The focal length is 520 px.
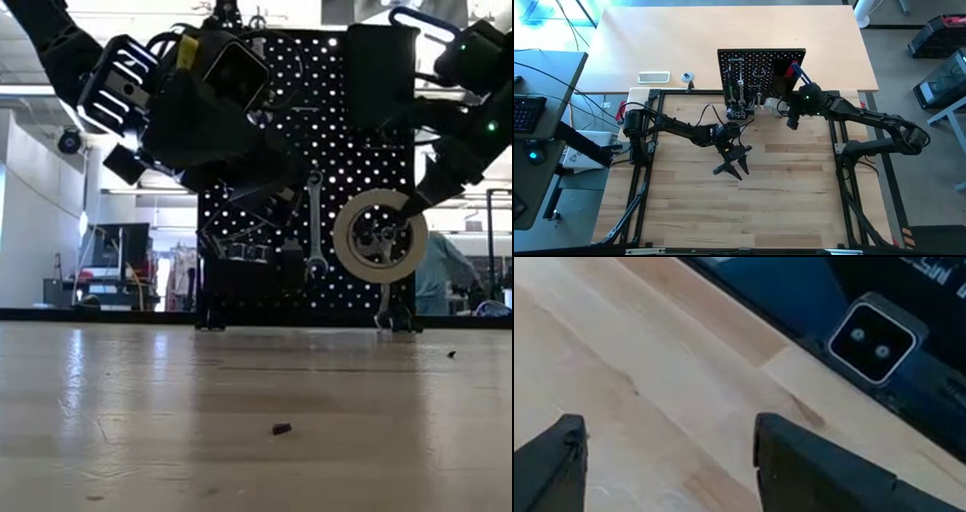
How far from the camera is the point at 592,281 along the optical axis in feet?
1.131

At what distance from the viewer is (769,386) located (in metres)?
0.342

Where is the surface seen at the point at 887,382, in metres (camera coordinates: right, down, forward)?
(0.093, -0.003, 0.369)

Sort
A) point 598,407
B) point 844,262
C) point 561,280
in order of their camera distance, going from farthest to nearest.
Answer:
point 844,262 > point 561,280 > point 598,407

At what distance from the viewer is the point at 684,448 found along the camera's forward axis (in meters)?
0.274

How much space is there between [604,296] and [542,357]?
80 mm

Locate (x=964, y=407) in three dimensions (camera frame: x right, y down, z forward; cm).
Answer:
(14.0, 1.4, 37.1)

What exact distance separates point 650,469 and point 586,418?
0.041 meters

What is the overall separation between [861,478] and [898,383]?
300mm

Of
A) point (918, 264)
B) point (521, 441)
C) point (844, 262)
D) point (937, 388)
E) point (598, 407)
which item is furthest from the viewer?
point (844, 262)

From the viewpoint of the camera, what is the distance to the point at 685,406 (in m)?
0.297

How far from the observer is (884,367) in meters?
0.365

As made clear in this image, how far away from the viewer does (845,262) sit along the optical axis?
2.452 ft

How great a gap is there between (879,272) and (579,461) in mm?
673

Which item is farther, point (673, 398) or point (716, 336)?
point (716, 336)

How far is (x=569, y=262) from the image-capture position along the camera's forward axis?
0.352 m

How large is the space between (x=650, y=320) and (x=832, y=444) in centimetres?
26.3

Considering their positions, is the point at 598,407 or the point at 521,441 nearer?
the point at 521,441

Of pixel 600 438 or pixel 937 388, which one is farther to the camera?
pixel 937 388

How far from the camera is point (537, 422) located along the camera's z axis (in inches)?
9.60

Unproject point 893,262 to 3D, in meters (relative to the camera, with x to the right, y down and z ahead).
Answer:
(0.186, -0.153, 0.690)

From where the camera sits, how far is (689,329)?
35.1 cm

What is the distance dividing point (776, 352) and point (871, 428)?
0.253 feet
